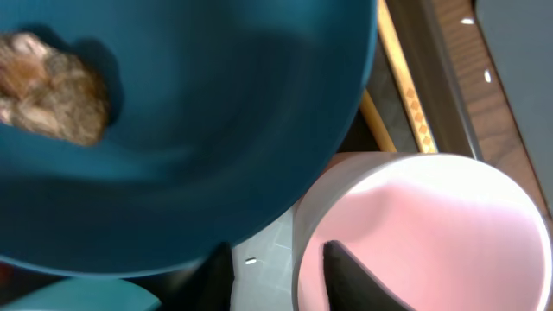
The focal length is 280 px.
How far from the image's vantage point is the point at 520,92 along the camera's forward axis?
155 mm

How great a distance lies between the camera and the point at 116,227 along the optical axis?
12.1 cm

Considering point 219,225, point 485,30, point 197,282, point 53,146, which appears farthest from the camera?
point 485,30

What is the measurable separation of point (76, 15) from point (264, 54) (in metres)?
0.095

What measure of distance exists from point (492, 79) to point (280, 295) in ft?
0.588

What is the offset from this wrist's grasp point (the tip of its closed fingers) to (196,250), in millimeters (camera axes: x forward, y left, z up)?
(10, 30, -2)

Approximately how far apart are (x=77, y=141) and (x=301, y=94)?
10.6cm

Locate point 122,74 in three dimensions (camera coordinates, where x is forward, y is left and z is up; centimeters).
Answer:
(14.3, 8.0, 4.2)

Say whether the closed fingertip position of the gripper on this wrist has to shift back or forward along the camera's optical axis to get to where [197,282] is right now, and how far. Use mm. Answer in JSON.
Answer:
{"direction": "back", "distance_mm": 30}

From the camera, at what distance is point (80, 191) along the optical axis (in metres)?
0.133

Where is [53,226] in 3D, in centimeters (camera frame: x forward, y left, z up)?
(11.6, 9.4, -3.0)

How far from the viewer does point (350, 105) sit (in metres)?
0.109

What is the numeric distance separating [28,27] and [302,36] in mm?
135

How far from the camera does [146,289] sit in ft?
0.521

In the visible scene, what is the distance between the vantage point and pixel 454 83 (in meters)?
0.157

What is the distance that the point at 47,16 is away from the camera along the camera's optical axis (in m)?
0.137

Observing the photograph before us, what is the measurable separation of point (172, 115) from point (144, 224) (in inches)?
2.25

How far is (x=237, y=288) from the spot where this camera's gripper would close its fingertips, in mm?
86

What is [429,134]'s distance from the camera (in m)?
0.159

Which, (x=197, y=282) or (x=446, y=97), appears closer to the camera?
(x=197, y=282)

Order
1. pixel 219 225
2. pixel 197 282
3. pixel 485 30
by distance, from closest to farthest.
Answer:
pixel 197 282 < pixel 219 225 < pixel 485 30

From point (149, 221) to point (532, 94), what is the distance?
8.11 inches

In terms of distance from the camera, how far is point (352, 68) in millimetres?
111

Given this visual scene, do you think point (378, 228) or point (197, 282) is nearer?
point (197, 282)

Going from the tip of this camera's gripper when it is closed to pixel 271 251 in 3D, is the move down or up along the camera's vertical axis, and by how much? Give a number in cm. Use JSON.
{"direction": "down", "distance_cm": 2.2}

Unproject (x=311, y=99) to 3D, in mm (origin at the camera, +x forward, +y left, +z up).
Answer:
(129, -15, 26)

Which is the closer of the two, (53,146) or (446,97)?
(53,146)
